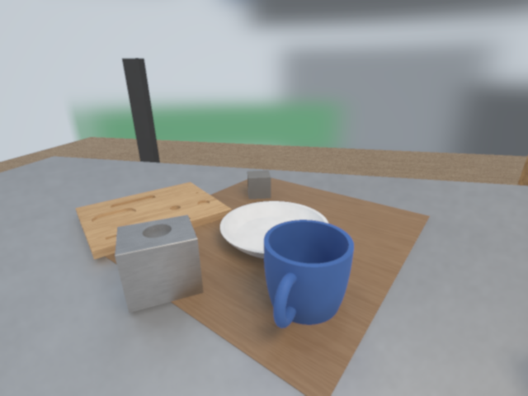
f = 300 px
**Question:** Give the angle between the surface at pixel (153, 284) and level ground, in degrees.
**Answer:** About 90°.

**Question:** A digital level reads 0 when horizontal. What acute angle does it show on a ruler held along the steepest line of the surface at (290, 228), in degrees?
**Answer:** About 90°.

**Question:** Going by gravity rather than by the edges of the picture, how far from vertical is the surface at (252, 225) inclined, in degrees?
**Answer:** About 90°.

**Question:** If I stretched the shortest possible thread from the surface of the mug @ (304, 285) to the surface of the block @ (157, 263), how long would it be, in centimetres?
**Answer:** About 7 centimeters.

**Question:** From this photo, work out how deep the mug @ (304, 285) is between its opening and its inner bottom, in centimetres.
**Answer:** About 6 centimeters.

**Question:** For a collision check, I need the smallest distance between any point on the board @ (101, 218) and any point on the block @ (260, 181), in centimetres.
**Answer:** About 6 centimeters.

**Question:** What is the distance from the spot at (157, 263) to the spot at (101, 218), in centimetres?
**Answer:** About 24 centimeters.

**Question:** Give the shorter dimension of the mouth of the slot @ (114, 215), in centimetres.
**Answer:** About 3 centimeters.

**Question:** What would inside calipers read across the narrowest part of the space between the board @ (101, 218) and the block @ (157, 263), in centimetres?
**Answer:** About 7 centimeters.

